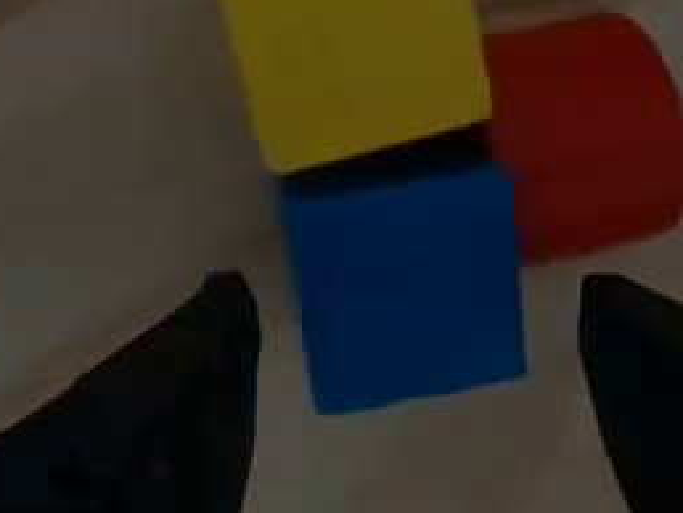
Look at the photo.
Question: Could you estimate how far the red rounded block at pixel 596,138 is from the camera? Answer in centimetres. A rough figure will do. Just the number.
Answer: 12

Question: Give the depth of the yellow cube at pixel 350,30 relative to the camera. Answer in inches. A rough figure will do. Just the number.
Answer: 4

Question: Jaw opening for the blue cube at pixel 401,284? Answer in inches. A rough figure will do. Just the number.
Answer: 1

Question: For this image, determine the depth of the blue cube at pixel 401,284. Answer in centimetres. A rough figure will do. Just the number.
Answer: 11

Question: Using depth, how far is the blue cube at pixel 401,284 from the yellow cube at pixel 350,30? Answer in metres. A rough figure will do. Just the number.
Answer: 0.03

